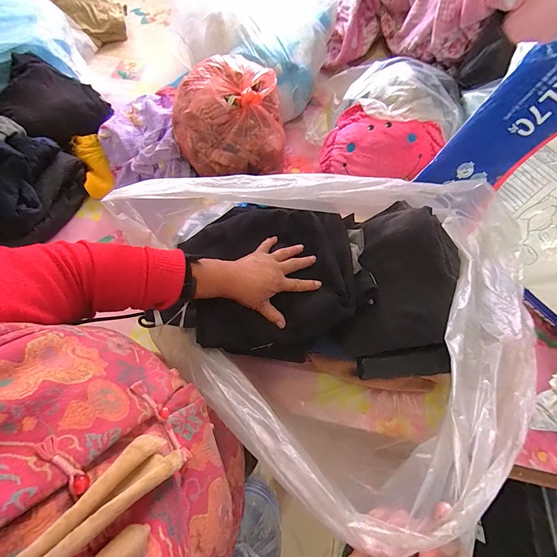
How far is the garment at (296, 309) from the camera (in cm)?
52.1
